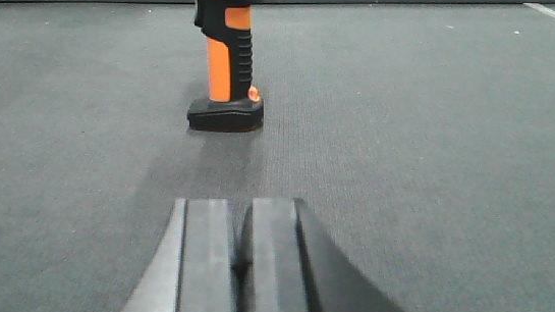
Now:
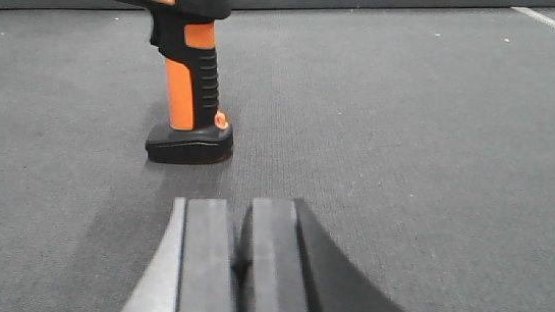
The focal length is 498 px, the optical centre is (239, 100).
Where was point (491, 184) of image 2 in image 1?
[492, 150]
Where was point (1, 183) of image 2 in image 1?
[65, 143]
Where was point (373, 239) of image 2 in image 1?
[387, 190]
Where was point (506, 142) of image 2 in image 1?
[509, 117]
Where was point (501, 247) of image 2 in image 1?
[498, 197]
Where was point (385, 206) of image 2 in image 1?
[398, 166]
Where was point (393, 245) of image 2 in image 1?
[404, 194]
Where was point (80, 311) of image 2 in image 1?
[144, 236]
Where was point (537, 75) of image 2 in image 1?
[542, 63]
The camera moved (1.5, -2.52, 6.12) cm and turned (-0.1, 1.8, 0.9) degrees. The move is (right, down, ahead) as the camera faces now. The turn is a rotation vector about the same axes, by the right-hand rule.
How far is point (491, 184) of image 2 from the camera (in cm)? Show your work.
Match in image 1: (492, 150)
Lens distortion: small
With the camera's turn undone = (492, 150) rotated by (0.1, -1.8, -0.9) degrees = (473, 145)
Parallax in y = 145 − 184 = -39 px
Pixels from centre = 145 − 100 = 45 px
Depth = (focal length × move down − pixels from centre × move ahead) ÷ parallax = (498 × (-2.52) − 45 × 6.12) ÷ (-39) = (-1254.96 − 275.4) ÷ (-39) = -1530.36 ÷ (-39) = 39.2 cm
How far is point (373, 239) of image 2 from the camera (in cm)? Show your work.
Match in image 1: (387, 190)
Lens distortion: small
With the camera's turn undone = (387, 190) rotated by (0.1, -1.8, -0.9) degrees = (371, 186)
Parallax in y = 186 − 239 = -53 px
Pixels from centre = 186 − 100 = 86 px
Depth = (focal length × move down − pixels from centre × move ahead) ÷ parallax = (498 × (-2.52) − 86 × 6.12) ÷ (-53) = (-1254.96 − 526.32) ÷ (-53) = -1781.28 ÷ (-53) = 33.6 cm
